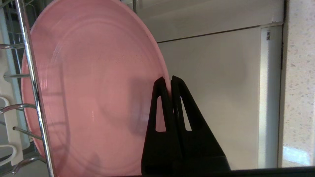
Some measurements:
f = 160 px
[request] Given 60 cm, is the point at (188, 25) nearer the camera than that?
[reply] yes
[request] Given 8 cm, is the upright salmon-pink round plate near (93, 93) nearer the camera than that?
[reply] no
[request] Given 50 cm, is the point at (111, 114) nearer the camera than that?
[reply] yes
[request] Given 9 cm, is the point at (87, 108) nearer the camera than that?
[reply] no
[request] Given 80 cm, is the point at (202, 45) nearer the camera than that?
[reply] yes
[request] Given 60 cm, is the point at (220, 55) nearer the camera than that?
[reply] yes
